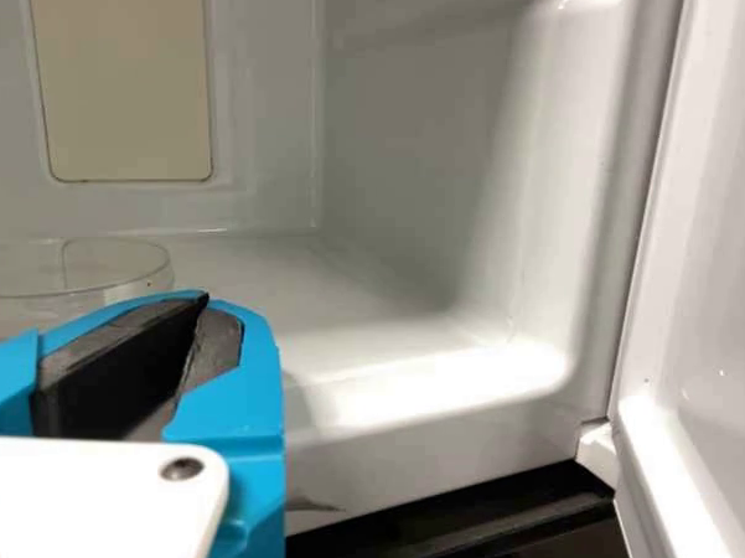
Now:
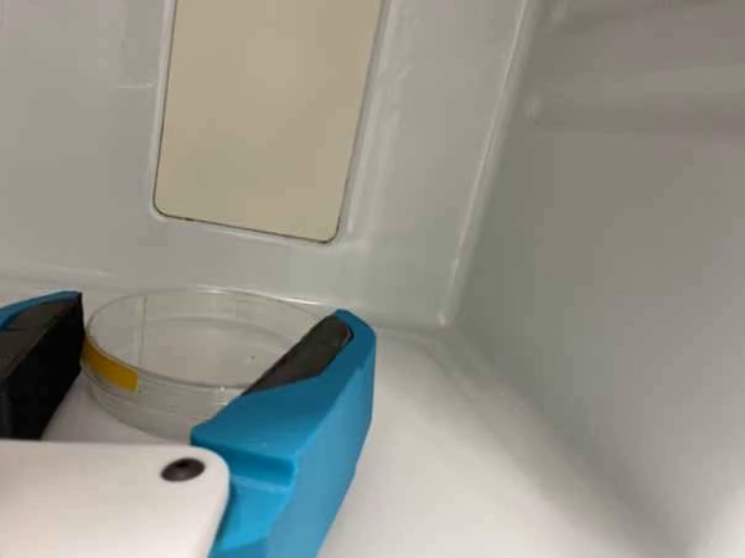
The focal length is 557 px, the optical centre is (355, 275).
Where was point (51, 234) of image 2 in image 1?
out of view
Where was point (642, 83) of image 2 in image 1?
out of view
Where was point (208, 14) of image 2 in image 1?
out of view
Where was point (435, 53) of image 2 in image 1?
out of view
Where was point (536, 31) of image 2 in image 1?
out of view
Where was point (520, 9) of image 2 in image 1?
out of view
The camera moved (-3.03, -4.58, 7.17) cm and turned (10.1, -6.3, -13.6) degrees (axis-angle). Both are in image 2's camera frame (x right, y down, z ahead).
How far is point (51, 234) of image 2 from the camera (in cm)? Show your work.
In image 1: out of view, so can't triangulate
Depth ≈ 27.9 cm
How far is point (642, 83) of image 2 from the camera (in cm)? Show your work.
In image 1: out of view, so can't triangulate
Depth ≈ 21.3 cm
